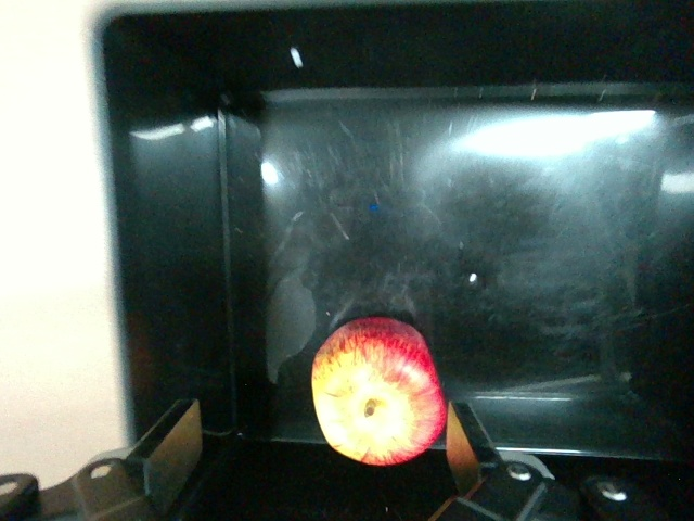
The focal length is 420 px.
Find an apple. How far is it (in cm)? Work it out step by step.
Location: (378, 392)
Endpoints: (314, 410), (436, 374)
Size in the image = sqrt((436 - 314)^2 + (410 - 374)^2) = 127 px
Actual size: about 6.2 cm
Distance = focal length * actual size / size in the image = 420 * 6.2 / 127 = 20.5 cm
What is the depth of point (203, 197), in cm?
23.1
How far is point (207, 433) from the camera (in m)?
0.249
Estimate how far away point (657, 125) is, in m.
0.229
